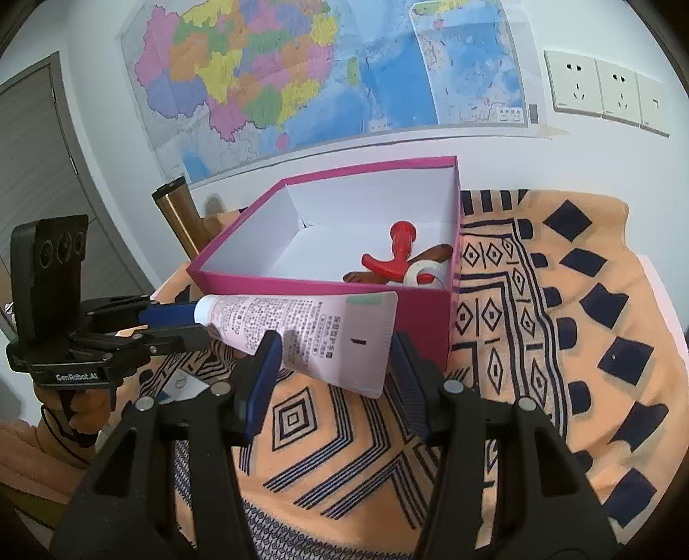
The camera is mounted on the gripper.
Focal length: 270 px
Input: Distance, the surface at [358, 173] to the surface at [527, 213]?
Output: 0.254 meters
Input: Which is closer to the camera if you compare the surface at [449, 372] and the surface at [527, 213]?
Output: the surface at [449, 372]
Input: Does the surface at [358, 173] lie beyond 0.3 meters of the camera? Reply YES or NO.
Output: YES
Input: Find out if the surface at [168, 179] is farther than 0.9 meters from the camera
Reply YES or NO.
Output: NO
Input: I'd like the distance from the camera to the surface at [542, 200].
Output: 0.270 meters
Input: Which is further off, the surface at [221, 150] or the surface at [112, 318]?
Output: the surface at [221, 150]
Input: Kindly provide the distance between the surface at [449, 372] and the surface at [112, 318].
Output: 0.290 meters
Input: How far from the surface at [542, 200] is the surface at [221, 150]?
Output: 0.613 meters
